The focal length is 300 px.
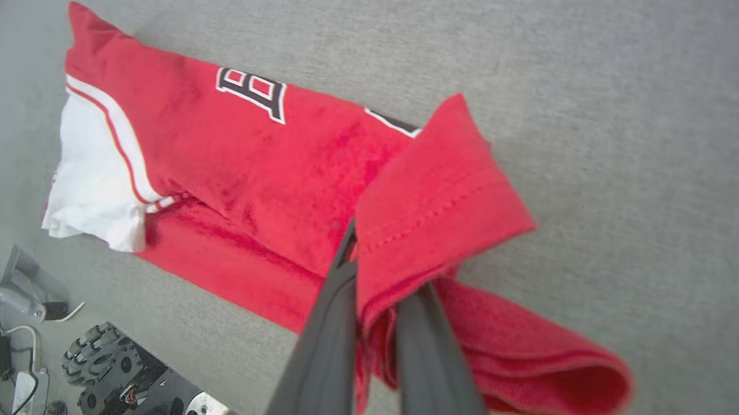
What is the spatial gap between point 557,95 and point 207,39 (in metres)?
0.249

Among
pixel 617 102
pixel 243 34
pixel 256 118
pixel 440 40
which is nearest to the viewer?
pixel 617 102

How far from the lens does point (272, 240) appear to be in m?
0.177

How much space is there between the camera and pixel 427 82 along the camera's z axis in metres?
0.171

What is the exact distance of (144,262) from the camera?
224 millimetres

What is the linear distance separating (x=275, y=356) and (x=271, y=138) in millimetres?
136

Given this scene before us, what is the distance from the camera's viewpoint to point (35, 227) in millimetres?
282

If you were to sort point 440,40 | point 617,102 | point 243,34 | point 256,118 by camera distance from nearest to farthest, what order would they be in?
point 617,102 < point 440,40 < point 256,118 < point 243,34

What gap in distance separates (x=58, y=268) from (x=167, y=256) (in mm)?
152

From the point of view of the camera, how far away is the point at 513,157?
0.153 metres

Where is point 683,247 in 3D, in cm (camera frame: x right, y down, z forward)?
(14.2, 1.8, 12.8)

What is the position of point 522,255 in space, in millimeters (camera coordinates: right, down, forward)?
(75, 24, 146)

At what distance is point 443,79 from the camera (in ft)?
0.555

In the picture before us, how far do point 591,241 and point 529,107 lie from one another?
0.074 meters

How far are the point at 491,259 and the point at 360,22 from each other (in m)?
0.166

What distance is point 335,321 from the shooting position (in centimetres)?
6.6

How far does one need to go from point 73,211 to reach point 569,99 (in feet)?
1.113

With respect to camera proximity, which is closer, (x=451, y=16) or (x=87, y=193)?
(x=451, y=16)

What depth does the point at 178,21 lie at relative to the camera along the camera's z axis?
246mm

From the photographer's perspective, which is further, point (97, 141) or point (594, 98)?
point (97, 141)

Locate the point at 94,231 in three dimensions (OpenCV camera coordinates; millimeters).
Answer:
(-199, 17, 212)

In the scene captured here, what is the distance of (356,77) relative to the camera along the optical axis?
0.607ft
